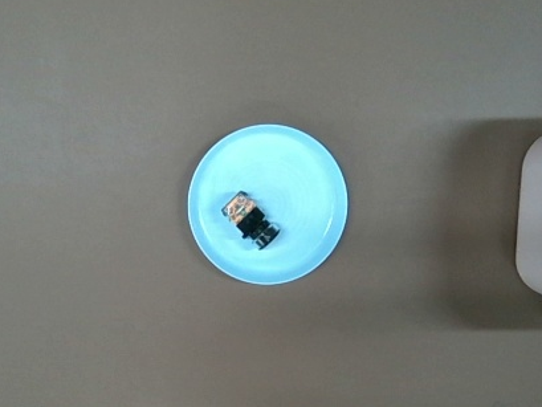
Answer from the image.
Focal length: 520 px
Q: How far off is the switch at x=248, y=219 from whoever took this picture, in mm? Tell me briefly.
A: About 586mm.
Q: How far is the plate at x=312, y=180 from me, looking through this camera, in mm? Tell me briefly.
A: Depth: 617mm.
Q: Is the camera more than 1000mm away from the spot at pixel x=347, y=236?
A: nope
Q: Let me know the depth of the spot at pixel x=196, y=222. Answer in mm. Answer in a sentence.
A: Its depth is about 600mm.
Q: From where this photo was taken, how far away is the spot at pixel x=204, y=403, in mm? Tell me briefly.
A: Roughly 623mm from the viewpoint.
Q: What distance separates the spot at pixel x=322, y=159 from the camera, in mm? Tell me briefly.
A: Roughly 612mm from the viewpoint.
